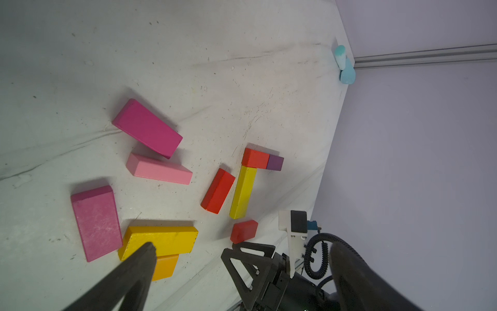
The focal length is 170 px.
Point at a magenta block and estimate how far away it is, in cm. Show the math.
Location: (94, 203)
Endpoints: (90, 190), (106, 253)
Size in pixels = sqrt((106 - 90)^2 + (253 - 190)^2) = 65 px
Real size: about 6.1 cm
Depth = focal length * real size / size in pixels = 170 * 6.1 / 65 = 16.0 cm
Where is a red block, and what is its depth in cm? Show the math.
Location: (216, 195)
Endpoints: (209, 187), (226, 196)
Size in pixels = sqrt((226 - 209)^2 + (196 - 187)^2) = 19 px
Real size: about 3.1 cm
Depth = focal length * real size / size in pixels = 170 * 3.1 / 19 = 27.7 cm
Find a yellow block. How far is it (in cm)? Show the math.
Location: (247, 172)
Endpoints: (236, 218), (249, 167)
Size in pixels = sqrt((249 - 236)^2 + (218 - 167)^2) = 53 px
Real size: about 8.9 cm
Depth = focal length * real size / size in pixels = 170 * 8.9 / 53 = 28.5 cm
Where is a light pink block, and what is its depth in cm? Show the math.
Location: (145, 167)
Endpoints: (157, 179), (161, 161)
Size in pixels = sqrt((161 - 157)^2 + (179 - 161)^2) = 18 px
Real size: about 1.8 cm
Depth = focal length * real size / size in pixels = 170 * 1.8 / 18 = 17.0 cm
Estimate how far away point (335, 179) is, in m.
0.671
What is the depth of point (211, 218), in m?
0.284
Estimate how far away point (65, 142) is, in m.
0.144
